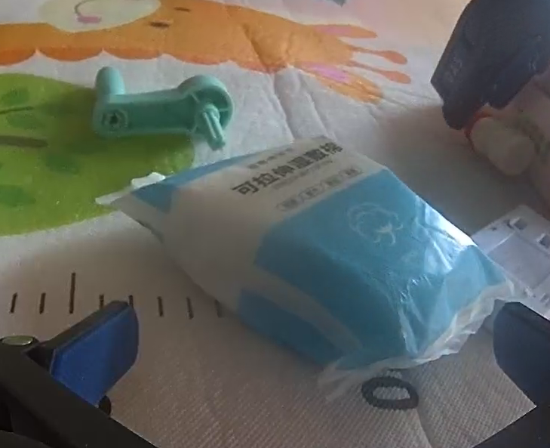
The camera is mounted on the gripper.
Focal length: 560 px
Next: pixel <360, 229> or pixel <525, 344>, which is closer to the camera?
Answer:
pixel <525, 344>
What's the depth of pixel <231, 88> in this frame (millimetres)?
Answer:
338
what depth is pixel <212, 134> at
Report lengths in millimetres.
Answer:
269
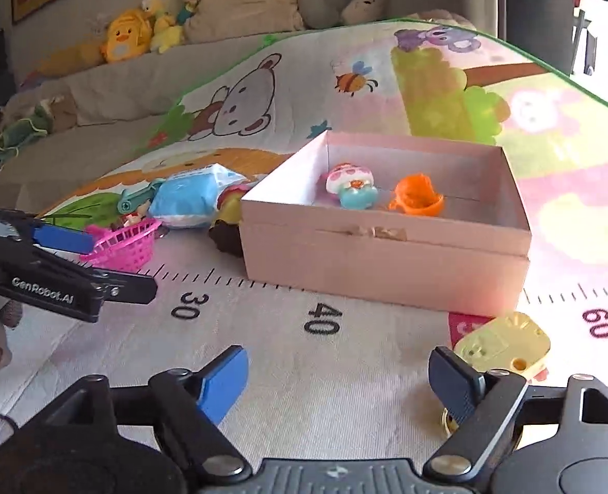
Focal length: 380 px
Next: pixel <337, 108> or pixel <205, 4>, which is closer to the camera?
Answer:
pixel <337, 108>
What's the depth of pixel <259, 266> in this frame (millimetres)?
Answer:
291
what depth is pixel <268, 447> at
Report lengths in millimetres.
Answer:
177
